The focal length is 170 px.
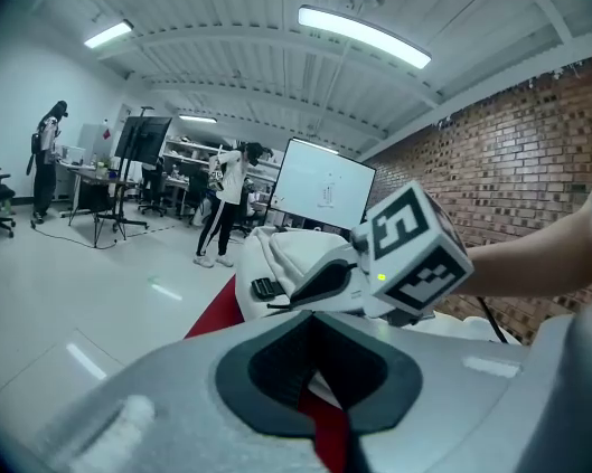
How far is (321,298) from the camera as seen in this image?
0.180 meters

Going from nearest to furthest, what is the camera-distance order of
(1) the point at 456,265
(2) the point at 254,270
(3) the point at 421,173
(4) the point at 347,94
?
(1) the point at 456,265
(2) the point at 254,270
(3) the point at 421,173
(4) the point at 347,94

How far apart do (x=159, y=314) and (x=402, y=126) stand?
4.204m

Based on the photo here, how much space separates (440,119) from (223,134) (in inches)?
202.32

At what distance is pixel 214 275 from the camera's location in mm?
1933

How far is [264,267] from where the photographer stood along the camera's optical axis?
0.284m

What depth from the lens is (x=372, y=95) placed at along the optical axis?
195.0cm

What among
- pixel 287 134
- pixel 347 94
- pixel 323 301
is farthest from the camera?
pixel 287 134

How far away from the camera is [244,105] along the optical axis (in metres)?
3.322

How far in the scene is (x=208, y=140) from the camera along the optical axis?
4401 millimetres

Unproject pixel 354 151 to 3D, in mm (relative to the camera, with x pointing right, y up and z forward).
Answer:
(1601, 2374, 4205)

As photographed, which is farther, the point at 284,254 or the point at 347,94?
the point at 347,94

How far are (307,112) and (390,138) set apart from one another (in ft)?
5.430

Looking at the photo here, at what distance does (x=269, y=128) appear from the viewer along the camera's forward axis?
165.26 inches

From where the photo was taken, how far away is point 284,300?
245 mm

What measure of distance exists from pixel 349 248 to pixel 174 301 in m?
1.696

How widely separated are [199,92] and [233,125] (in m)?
1.559

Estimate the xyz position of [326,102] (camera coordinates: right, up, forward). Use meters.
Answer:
(0.487, 2.301, 2.378)

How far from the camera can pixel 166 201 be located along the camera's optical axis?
13.213 ft

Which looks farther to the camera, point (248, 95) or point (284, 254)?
point (248, 95)

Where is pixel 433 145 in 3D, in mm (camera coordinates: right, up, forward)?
(1608, 1064, 1466)

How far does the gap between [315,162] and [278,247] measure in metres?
1.897

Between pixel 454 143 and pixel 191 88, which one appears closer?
pixel 454 143
